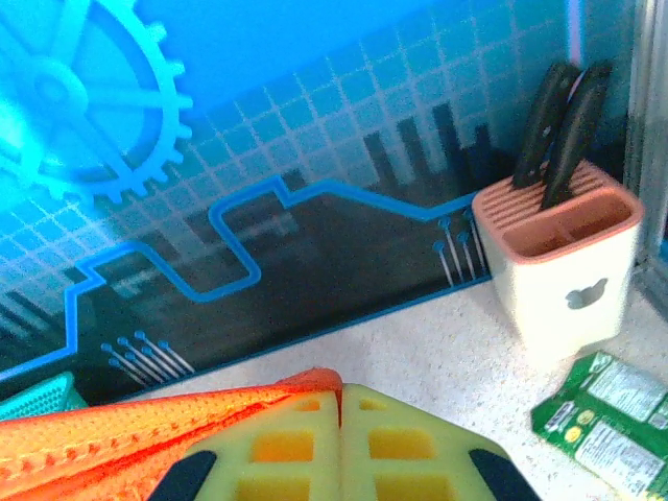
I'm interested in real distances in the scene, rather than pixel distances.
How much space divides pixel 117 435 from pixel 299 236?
50.4cm

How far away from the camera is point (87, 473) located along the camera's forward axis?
82mm

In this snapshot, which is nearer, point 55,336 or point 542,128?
point 542,128

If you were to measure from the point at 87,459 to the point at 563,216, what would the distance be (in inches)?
17.44

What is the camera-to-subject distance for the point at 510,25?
1.360ft

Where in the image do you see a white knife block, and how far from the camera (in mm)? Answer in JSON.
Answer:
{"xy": [558, 262], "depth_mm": 382}

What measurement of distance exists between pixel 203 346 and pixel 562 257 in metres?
0.58

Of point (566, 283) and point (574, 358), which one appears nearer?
point (566, 283)

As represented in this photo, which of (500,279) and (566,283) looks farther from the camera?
(500,279)

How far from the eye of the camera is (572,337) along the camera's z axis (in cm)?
47.8

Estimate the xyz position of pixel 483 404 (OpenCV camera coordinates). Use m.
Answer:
(0.186, 0.188, 0.511)

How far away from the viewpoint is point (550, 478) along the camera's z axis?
43.1cm

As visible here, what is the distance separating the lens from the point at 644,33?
16.43 inches

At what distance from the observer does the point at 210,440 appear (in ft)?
0.22

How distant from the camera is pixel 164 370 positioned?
0.76 metres

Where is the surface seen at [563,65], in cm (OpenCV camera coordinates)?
(20.8, -17.4, 37.0)

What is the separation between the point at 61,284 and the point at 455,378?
590 millimetres

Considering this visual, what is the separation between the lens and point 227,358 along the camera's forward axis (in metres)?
0.75
